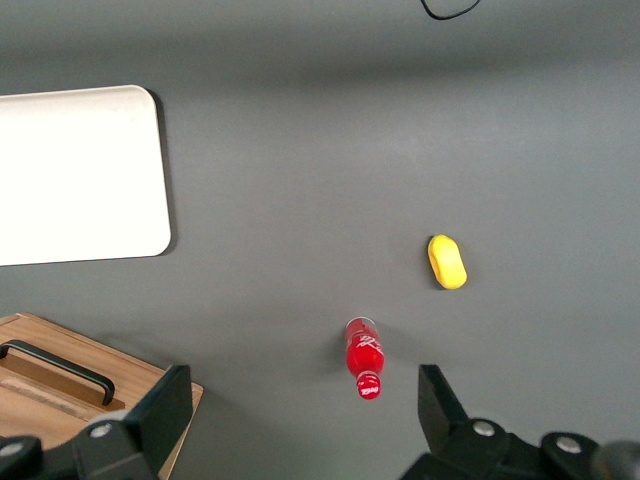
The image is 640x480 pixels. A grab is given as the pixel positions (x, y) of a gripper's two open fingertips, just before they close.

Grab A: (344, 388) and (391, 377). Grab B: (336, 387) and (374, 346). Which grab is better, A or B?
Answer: A

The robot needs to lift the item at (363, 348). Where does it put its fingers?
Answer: [[342, 385], [388, 364]]

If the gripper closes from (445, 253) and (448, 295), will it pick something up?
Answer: No

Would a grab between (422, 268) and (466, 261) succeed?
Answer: Yes

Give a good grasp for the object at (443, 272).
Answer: [[424, 266], [462, 255]]

